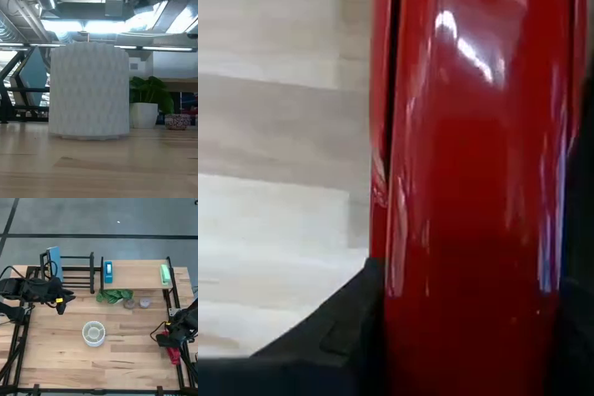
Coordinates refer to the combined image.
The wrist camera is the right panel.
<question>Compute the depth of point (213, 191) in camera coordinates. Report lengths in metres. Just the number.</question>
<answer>0.177</answer>
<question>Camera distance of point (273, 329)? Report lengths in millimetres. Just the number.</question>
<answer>238</answer>
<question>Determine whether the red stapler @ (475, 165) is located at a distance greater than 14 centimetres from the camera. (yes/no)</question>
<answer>No.</answer>
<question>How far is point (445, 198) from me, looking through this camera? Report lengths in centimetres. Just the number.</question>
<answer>6.1</answer>
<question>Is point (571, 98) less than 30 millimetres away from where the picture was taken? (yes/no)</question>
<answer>No.</answer>
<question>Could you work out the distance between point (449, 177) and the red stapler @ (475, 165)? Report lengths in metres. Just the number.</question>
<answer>0.004</answer>
